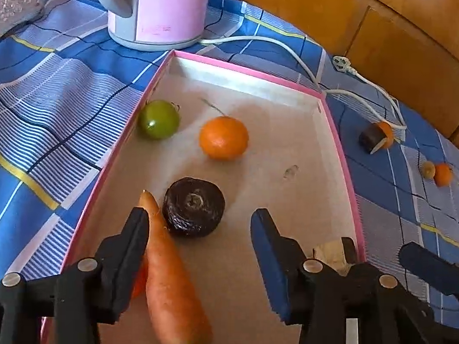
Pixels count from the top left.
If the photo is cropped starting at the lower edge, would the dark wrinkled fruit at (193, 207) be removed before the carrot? no
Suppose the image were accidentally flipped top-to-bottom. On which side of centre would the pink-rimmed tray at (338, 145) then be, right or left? right
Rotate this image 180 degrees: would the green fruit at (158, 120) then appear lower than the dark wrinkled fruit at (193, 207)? yes
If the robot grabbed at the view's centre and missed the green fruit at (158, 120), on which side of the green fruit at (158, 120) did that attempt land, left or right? right
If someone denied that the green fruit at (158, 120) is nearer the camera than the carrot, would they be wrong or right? right
